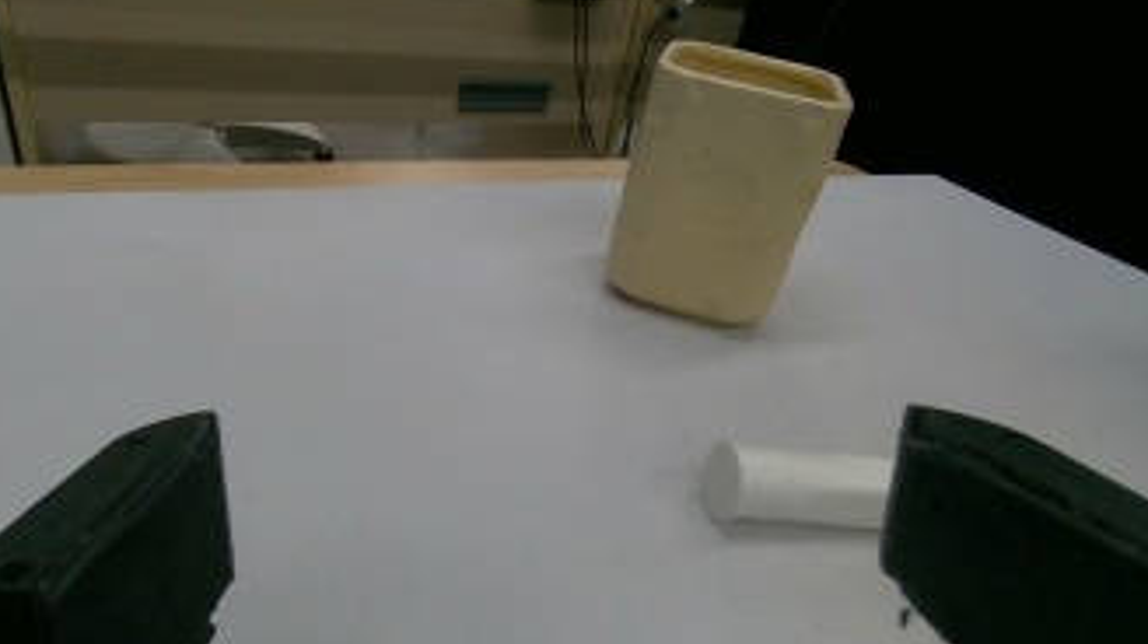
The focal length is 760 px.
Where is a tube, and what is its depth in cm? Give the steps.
Location: (799, 488)
Edges: (796, 523), (800, 453)
Size in the image = sqrt((800 - 796)^2 + (523 - 453)^2) = 70 px
True size ≈ 2.4 cm
Depth = focal length * true size / size in the image = 760 * 2.4 / 70 = 26.1 cm
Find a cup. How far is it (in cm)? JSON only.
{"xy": [726, 180], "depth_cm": 32.3}
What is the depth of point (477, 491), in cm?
25.2
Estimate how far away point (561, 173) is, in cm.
56.9
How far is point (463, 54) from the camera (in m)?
1.477
